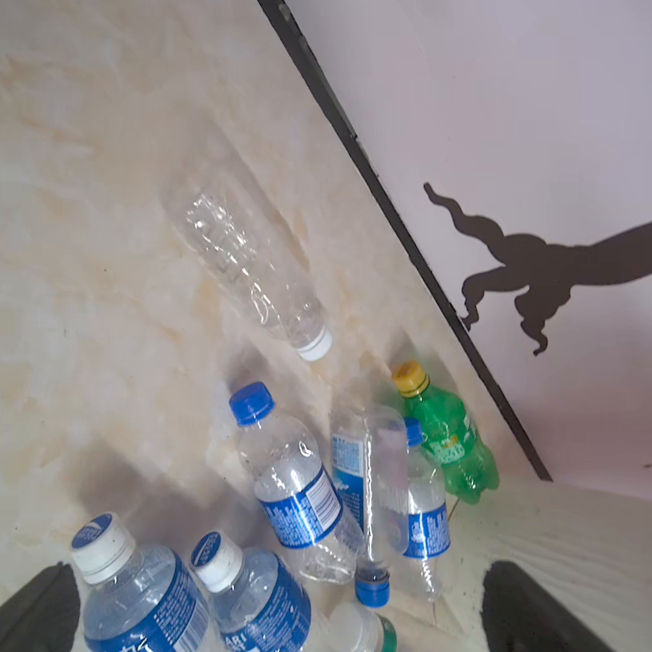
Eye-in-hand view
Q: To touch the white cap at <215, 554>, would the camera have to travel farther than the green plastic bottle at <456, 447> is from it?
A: no
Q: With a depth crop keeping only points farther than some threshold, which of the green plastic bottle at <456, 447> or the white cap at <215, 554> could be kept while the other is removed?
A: the green plastic bottle
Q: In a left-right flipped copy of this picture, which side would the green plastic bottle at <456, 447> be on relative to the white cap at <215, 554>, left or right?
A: left
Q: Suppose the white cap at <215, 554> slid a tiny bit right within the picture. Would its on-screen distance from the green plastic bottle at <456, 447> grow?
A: no
